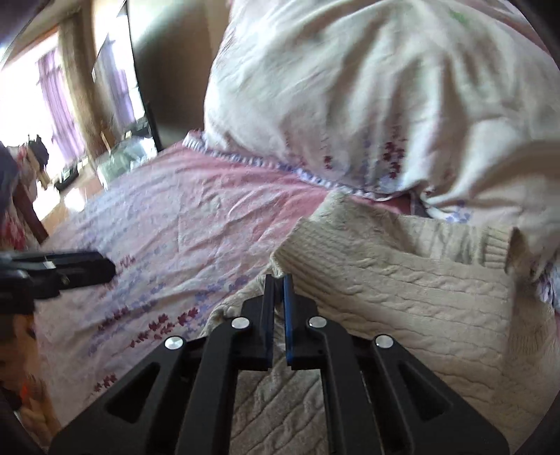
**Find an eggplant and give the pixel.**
eggplant not visible

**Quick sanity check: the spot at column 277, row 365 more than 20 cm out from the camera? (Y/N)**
N

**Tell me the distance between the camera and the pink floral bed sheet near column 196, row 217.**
approx. 23.3 cm

